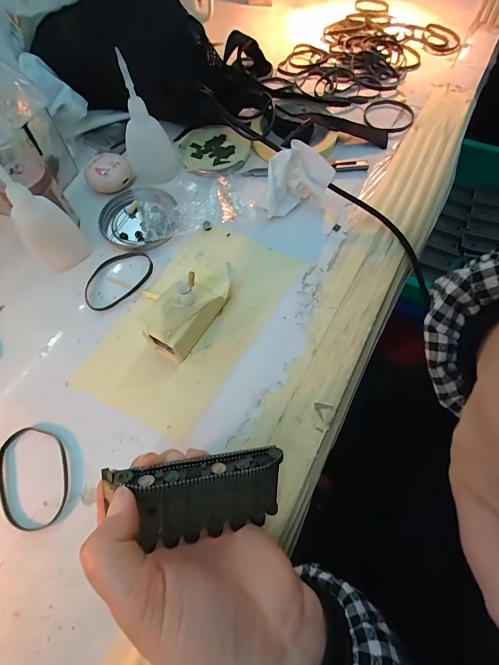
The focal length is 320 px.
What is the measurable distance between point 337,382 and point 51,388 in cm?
22.6

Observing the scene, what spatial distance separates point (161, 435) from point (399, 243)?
271 millimetres

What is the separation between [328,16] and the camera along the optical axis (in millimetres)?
536

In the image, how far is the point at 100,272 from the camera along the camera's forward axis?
0.995ft

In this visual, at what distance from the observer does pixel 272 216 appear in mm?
325

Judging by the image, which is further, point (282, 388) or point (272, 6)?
point (272, 6)

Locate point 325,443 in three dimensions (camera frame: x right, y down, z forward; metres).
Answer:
(0.056, 0.081, 0.236)

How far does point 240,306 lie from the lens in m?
0.284

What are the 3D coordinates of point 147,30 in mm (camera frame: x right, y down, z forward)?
(-114, -336, 349)

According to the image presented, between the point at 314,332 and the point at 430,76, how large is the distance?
43.8cm

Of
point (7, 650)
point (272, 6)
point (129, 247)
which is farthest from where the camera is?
point (272, 6)

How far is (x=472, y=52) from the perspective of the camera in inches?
18.33

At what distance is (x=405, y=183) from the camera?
33.2cm

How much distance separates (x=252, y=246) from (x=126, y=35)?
0.283m

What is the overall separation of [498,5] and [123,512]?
943 mm

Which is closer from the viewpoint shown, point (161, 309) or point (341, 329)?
point (161, 309)

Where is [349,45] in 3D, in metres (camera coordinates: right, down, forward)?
(0.141, -0.407, 0.448)

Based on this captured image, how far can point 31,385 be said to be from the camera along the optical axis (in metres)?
0.255

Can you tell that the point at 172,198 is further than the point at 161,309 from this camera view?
Yes

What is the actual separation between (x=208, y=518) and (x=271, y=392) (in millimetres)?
98

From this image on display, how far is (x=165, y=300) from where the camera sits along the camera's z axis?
9.74 inches

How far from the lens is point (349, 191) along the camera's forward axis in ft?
1.158

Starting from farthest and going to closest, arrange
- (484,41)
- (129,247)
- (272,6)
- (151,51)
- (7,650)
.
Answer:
(272,6), (484,41), (151,51), (129,247), (7,650)
